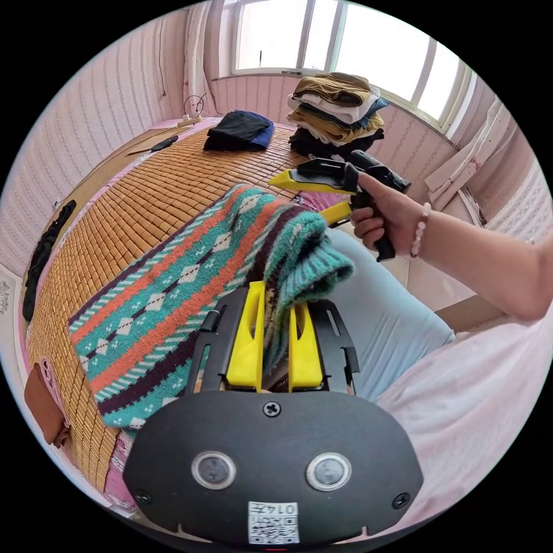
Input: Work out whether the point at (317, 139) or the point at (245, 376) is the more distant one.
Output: point at (317, 139)
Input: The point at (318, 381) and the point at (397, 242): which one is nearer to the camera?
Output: point at (318, 381)
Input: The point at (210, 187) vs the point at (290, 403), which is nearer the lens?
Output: point at (290, 403)
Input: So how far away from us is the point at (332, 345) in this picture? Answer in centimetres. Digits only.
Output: 7.4
